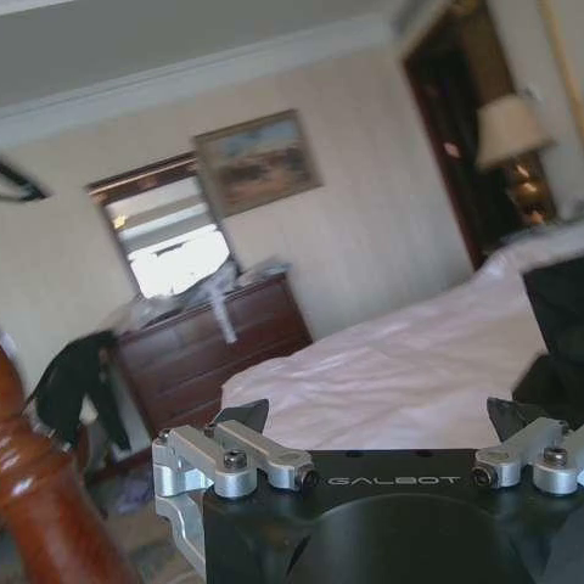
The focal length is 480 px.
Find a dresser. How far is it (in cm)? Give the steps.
Location: (177, 361)
Endpoints: (132, 392), (304, 323)
Size in the image = √((304 − 132)² + (392 − 323)²) = 185 px
Physical size ≈ 114.3 cm
Distance from the camera = focal length × physical size ÷ size in the image = 480 × 114.3 ÷ 185 = 296.6 cm
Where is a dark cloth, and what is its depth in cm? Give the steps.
Location: (77, 374)
Endpoints: (36, 401), (112, 391)
Size in the image = √((112 − 36)² + (401 − 391)²) = 77 px
Physical size ≈ 42.3 cm
Distance from the camera = focal length × physical size ÷ size in the image = 480 × 42.3 ÷ 77 = 263.7 cm
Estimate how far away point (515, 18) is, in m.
2.63
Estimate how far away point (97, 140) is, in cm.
326.9
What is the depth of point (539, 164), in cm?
288.9
